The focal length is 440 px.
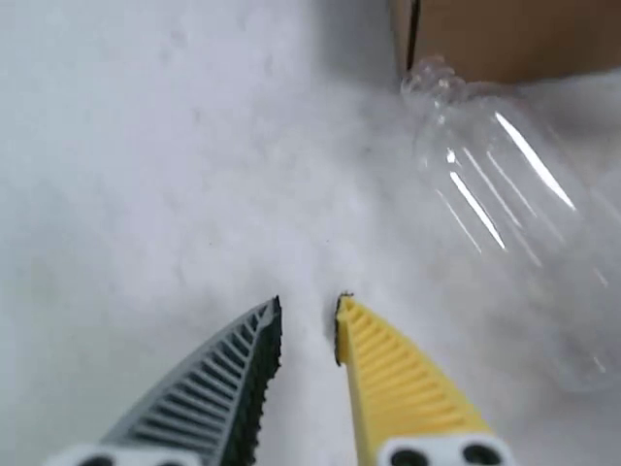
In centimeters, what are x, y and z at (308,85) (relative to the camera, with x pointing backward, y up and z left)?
(-18.5, 6.3, 0.2)

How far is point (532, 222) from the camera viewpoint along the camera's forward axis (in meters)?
0.157

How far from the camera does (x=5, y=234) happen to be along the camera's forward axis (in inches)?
7.47

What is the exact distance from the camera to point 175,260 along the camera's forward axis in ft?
0.571

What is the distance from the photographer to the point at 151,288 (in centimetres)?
17.2

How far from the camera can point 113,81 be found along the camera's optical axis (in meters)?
0.203

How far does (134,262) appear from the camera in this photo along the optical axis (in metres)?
0.177

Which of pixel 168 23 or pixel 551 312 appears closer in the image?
pixel 551 312

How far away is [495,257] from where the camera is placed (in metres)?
0.156

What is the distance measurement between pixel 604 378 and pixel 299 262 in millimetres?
109

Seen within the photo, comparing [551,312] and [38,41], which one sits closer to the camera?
[551,312]

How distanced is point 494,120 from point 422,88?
0.030 meters

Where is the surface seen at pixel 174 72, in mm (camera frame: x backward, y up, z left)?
(-199, 73, 63)

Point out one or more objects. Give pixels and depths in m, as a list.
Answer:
- bottle [505,194]: 0.161 m

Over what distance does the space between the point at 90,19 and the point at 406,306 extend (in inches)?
7.99

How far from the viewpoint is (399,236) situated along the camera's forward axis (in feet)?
0.534

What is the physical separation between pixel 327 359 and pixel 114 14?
0.632 feet
